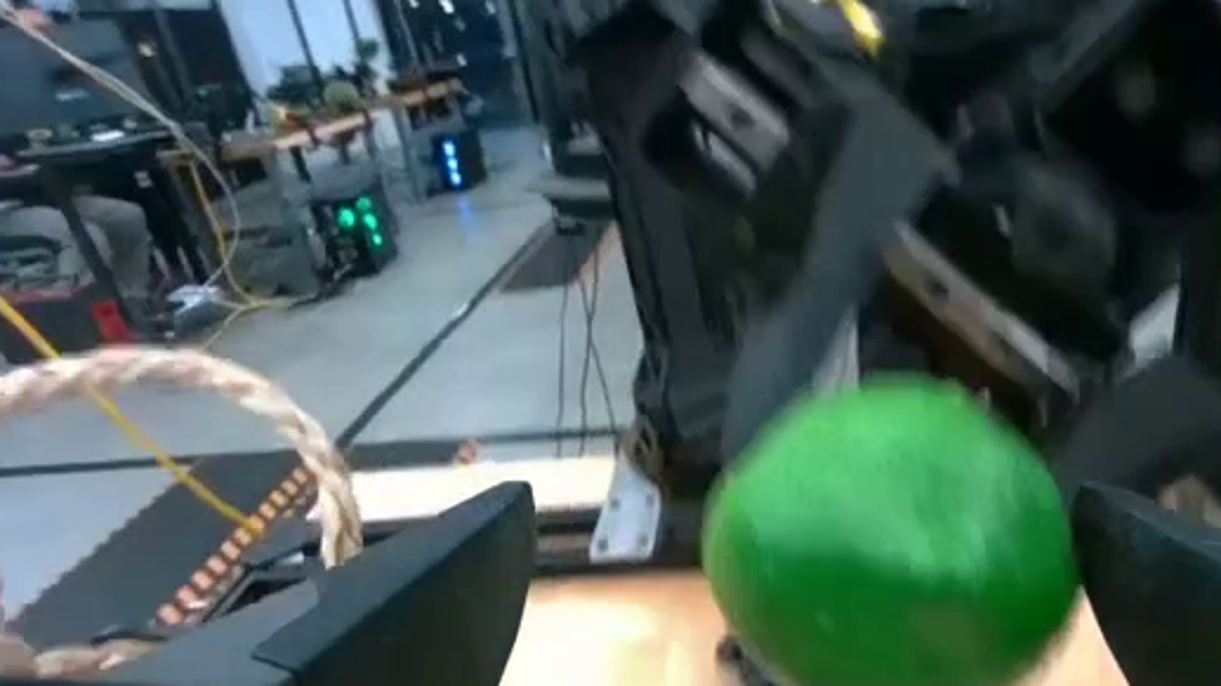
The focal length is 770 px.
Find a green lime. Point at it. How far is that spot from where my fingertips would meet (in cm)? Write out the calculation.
Where the fingertips would meet: at (798, 527), depth ≈ 11.0 cm
Green lime: at (894, 581), depth ≈ 8.9 cm
Forward = object depth − fingertip depth = 8.9 − 11.0 = -2.1 cm
Right of the fingertips ≈ 0.9 cm
Down from the fingertips ≈ 0.3 cm
Total distance = √(forward² + right² + down²) = √((-2.1)² + 0.9² + 0.3²) = 2.3 cm
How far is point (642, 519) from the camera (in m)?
0.61
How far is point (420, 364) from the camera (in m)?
3.26
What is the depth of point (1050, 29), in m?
0.21
